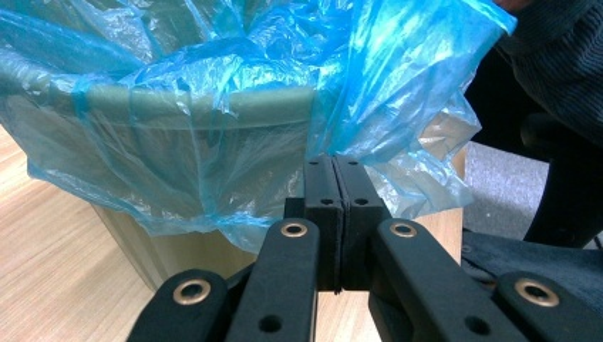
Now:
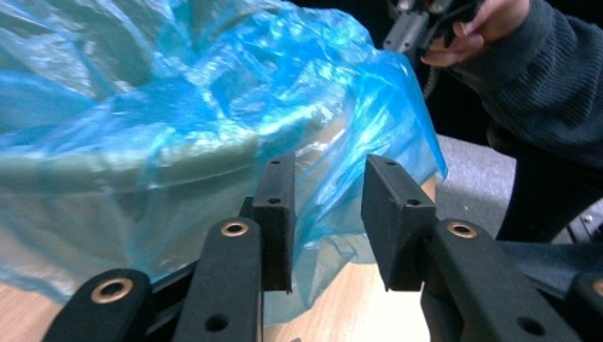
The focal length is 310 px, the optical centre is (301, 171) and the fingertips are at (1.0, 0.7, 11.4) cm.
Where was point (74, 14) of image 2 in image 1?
out of view
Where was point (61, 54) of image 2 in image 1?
[131, 27]
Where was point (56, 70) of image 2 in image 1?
[125, 40]
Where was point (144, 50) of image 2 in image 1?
[201, 29]
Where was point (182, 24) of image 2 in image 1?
[237, 7]
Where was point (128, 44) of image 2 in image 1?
[187, 23]
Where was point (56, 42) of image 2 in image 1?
[127, 15]
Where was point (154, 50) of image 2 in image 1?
[210, 30]
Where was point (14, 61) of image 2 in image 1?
[91, 29]
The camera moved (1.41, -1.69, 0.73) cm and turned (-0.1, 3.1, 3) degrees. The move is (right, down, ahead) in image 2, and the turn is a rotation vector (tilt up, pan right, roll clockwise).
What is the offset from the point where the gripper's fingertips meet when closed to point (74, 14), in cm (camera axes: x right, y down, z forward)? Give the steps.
In image 1: out of view, so can't triangulate
Estimated depth ~ 19.7 cm
Right of the camera ~ -14.6 cm
Down from the camera ~ -10.0 cm
From the fingertips = (right, down, depth) - fingertips = (-14.6, -10.0, 19.7) - (1.0, 0.7, 11.4) = (-15.6, -10.7, 8.3) cm
If I closed now, would that point be between the fingertips? no
